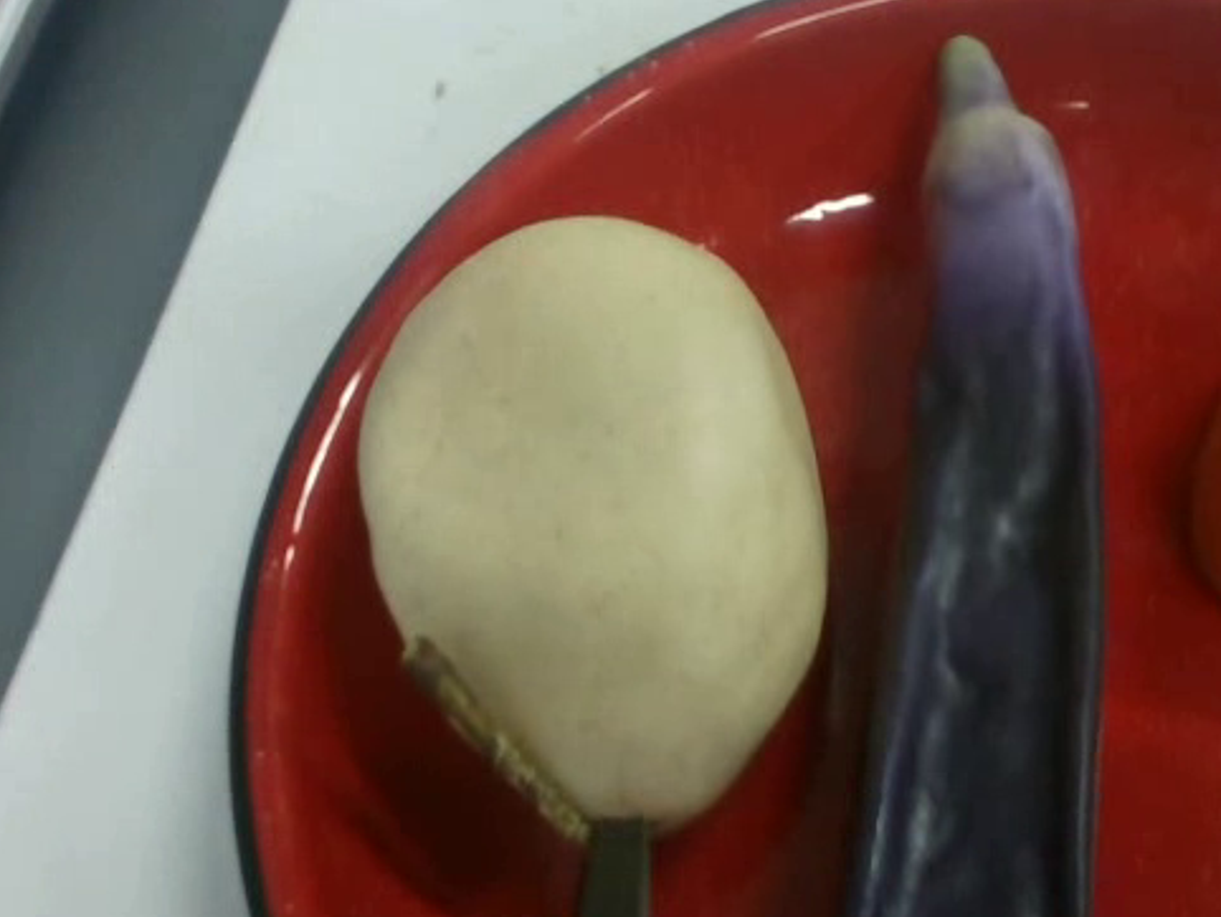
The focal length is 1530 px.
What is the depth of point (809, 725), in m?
0.252
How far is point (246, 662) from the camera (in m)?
0.237
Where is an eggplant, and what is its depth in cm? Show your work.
Pixel: (974, 849)
Edge pixels: (896, 570), (1103, 583)
Span in the image = √((1103 - 896)² + (583 - 570)²) = 207 px
Actual span ≈ 3.0 cm
Distance = focal length × actual span / span in the image = 1530 × 3.0 / 207 = 22.2 cm
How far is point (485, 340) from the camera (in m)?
0.216
